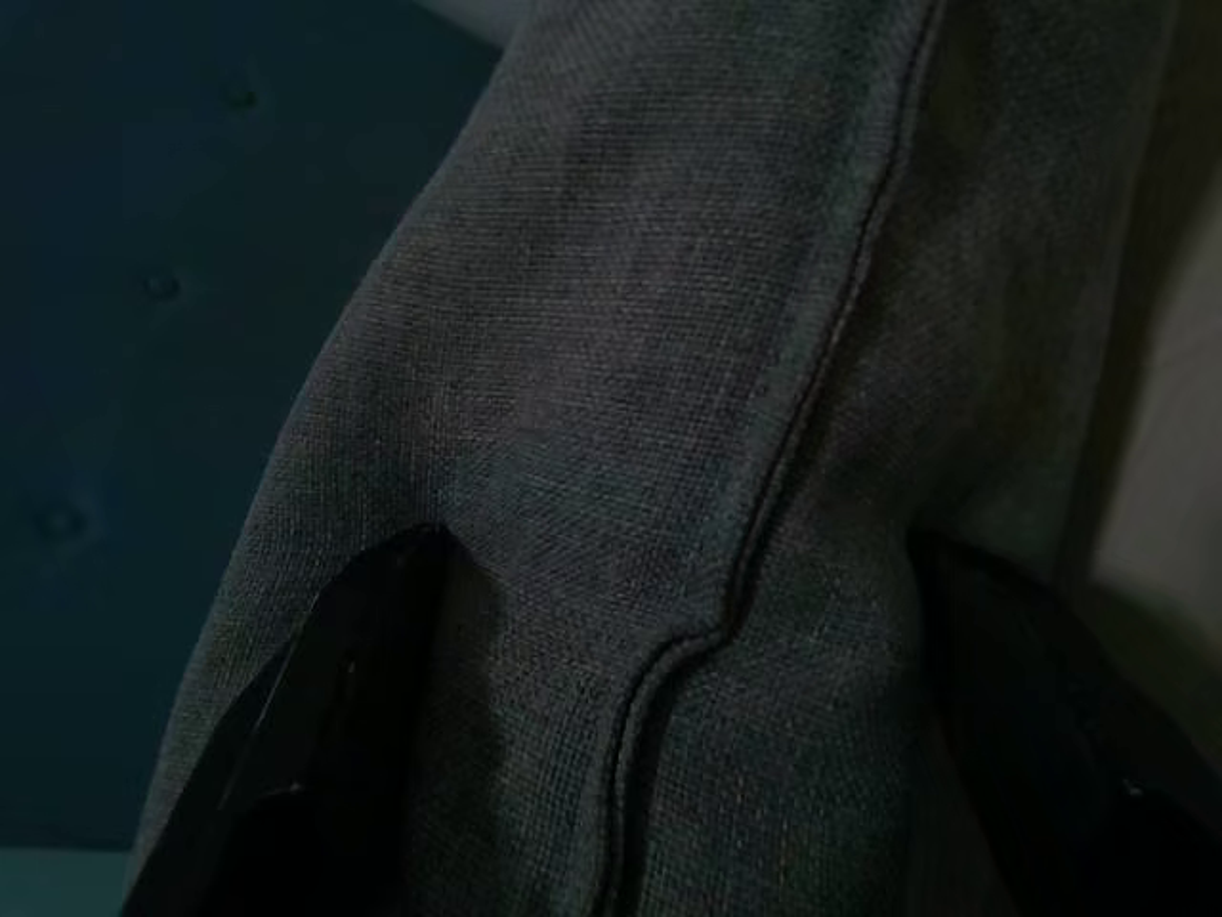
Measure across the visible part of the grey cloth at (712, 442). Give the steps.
Physical size: about 10.6 cm
Edges: (313, 369), (1064, 508)
Apparent size = sqrt((1064 - 313)^2 + (508 - 369)^2) = 764 px
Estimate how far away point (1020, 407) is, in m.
0.097
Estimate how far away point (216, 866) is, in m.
0.060
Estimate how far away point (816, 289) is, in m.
0.085
